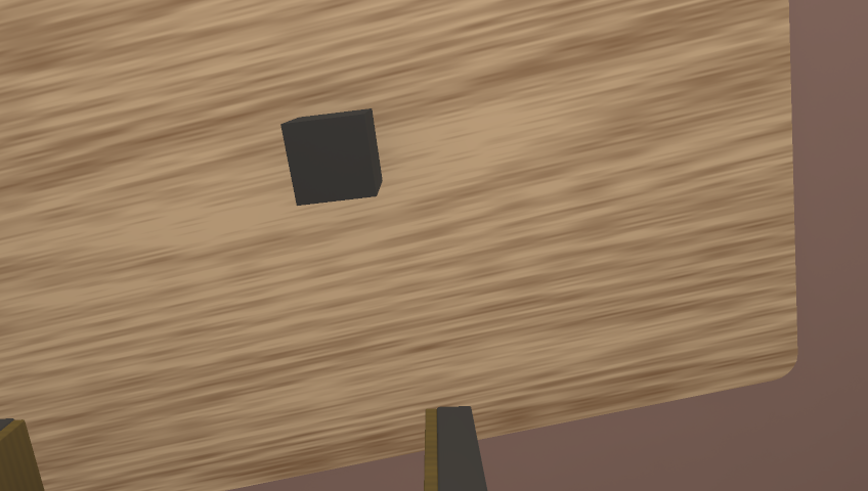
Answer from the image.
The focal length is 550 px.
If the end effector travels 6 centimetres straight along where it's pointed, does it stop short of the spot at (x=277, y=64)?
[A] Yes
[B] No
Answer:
A
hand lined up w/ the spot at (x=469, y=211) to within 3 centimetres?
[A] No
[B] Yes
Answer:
A
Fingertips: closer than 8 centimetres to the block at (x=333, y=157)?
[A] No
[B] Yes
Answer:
A
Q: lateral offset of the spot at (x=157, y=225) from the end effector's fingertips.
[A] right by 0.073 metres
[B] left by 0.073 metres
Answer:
B
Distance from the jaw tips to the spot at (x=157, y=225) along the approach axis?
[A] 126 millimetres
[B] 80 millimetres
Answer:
A
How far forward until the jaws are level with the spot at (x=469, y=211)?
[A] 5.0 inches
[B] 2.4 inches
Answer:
A
